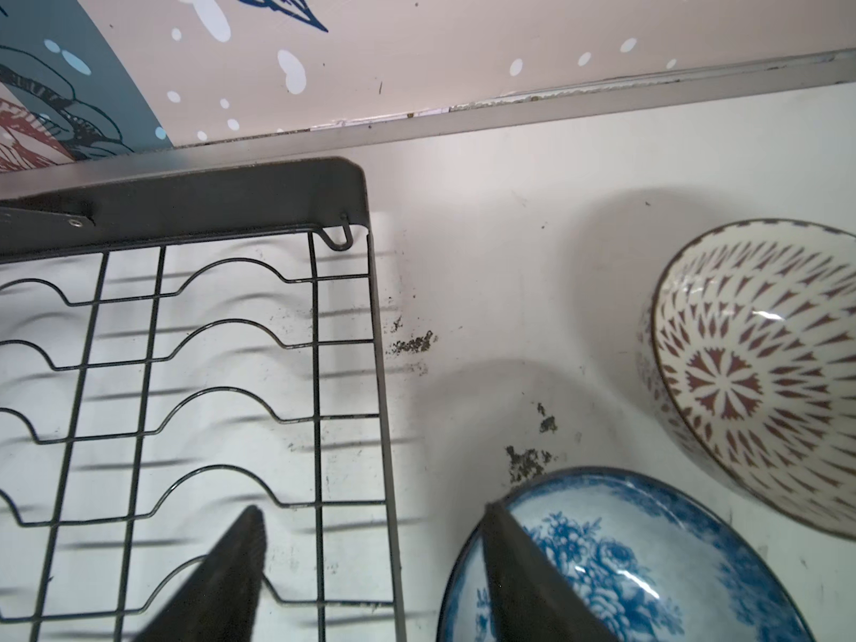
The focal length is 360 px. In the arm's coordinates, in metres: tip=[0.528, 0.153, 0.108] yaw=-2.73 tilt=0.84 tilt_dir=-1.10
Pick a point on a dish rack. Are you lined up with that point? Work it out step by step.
Dish rack: pixel (124, 353)
Spot straight below the gripper: (384, 495)
Offset right in the picture ≈ -0.149 m
Offset up in the picture ≈ 0.071 m
Picture right, in the arm's axes = (cos(yaw), sin(yaw)) = (cos(-2.73), sin(-2.73)) = (-0.916, -0.400)
Picture up, in the arm's axes = (-sin(yaw), cos(yaw)) = (0.400, -0.916)
Move = offset right × picture right + offset up × picture up = -0.149 × (-0.916, -0.400) + 0.071 × (0.400, -0.916) = (0.165, -0.005) m
New position = tip + move = (0.528, 0.153) + (0.165, -0.005) = (0.693, 0.148) m
Distance to move = √(0.165² + (-0.005)²) = 0.165 m
Lined up (within 0.02 m)? 0.165 ≥ 0.02, so no
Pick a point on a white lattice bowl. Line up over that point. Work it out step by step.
White lattice bowl: pixel (770, 306)
Spot straight below the gripper: (384, 495)
Offset right in the picture ≈ 0.187 m
Offset up in the picture ≈ 0.079 m
Picture right, in the arm's axes = (cos(yaw), sin(yaw)) = (cos(-2.73), sin(-2.73)) = (-0.916, -0.400)
Picture up, in the arm's axes = (-sin(yaw), cos(yaw)) = (0.400, -0.916)
Move = offset right × picture right + offset up × picture up = 0.187 × (-0.916, -0.400) + 0.079 × (0.400, -0.916) = (-0.140, -0.147) m
New position = tip + move = (0.528, 0.153) + (-0.140, -0.147) = (0.388, 0.006) m
Distance to move = √((-0.140)² + (-0.147)²) = 0.203 m
Lined up before moving (within 0.02 m)? 0.203 ≥ 0.02, so no
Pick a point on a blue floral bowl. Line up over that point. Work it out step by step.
Blue floral bowl: pixel (663, 571)
Spot straight below the gripper: (384, 495)
Offset right in the picture ≈ 0.113 m
Offset up in the picture ≈ -0.025 m
Picture right, in the arm's axes = (cos(yaw), sin(yaw)) = (cos(-2.73), sin(-2.73)) = (-0.916, -0.400)
Picture up, in the arm's axes = (-sin(yaw), cos(yaw)) = (0.400, -0.916)
Move = offset right × picture right + offset up × picture up = 0.113 × (-0.916, -0.400) + (-0.025) × (0.400, -0.916) = (-0.114, -0.022) m
New position = tip + move = (0.528, 0.153) + (-0.114, -0.022) = (0.414, 0.131) m
Distance to move = √((-0.114)² + (-0.022)²) = 0.116 m
Lined up before moving (within 0.02 m)? 0.116 ≥ 0.02, so no
